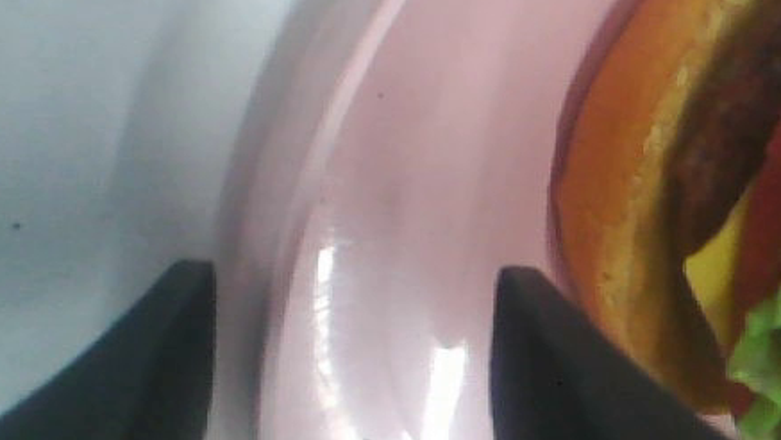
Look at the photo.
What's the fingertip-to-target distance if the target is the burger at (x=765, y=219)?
The straight-line distance between the gripper tips and the burger at (x=765, y=219) is 79mm.

